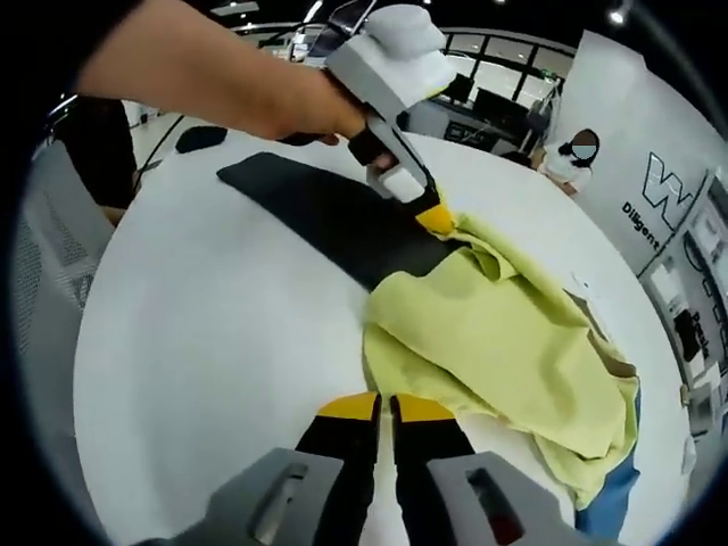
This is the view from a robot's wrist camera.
(1) The surface at (314, 255) is how far from the camera?
Solution: about 179 millimetres
(2) The surface at (443, 225) is how far from the camera?
Solution: about 204 millimetres
(3) The surface at (278, 130) is how far from the camera?
Solution: about 122 millimetres
(4) The surface at (399, 245) is how far from the camera?
Solution: about 199 millimetres
(5) The surface at (305, 262) is how far from the camera?
Solution: about 172 millimetres
